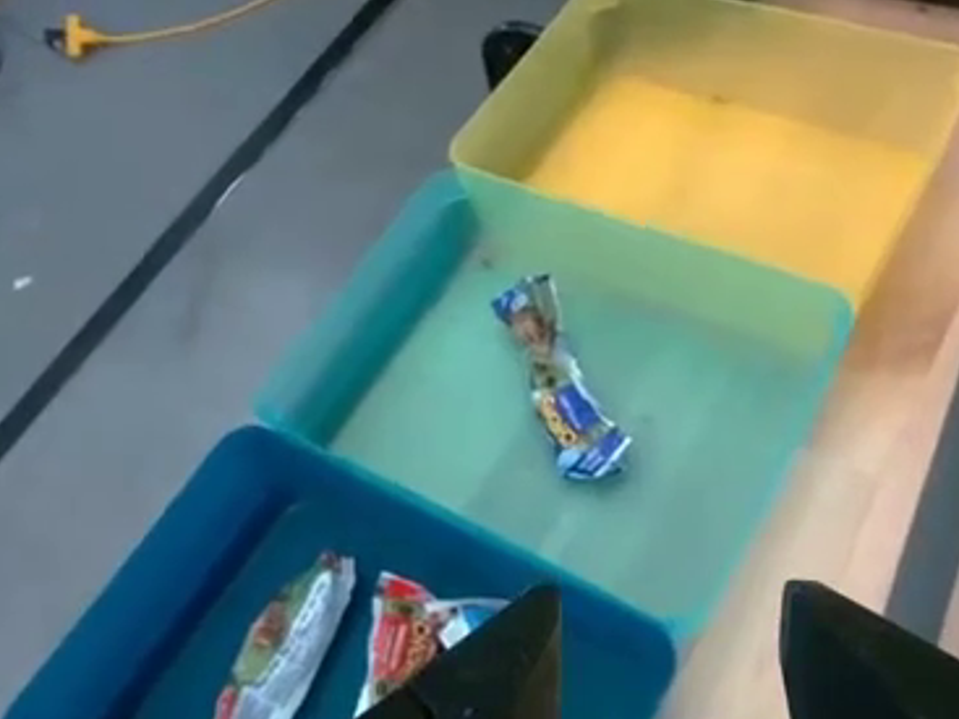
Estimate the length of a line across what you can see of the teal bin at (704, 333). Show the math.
True span ≈ 26.1 cm
Edge pixels: (364, 260), (786, 479)
Span in pixels = √((786 − 364)² + (479 − 260)²) = 475 px
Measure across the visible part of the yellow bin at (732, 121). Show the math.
True span ≈ 26.6 cm
Edge pixels: (502, 82), (927, 180)
Span in pixels = √((927 − 502)² + (180 − 82)²) = 436 px
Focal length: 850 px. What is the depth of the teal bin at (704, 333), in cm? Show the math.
Depth = focal length × true span / span in pixels = 850 × 26.1 / 475 = 46.7 cm
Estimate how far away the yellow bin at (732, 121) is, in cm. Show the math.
Depth = focal length × true span / span in pixels = 850 × 26.6 / 436 = 51.9 cm
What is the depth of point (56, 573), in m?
1.509
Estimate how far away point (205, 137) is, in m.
2.031
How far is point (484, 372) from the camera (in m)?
0.496
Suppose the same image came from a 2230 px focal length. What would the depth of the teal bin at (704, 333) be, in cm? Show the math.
Depth = focal length × true span / span in pixels = 2230 × 26.1 / 475 = 122.5 cm
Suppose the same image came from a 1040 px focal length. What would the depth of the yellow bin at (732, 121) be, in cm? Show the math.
Depth = focal length × true span / span in pixels = 1040 × 26.6 / 436 = 63.4 cm
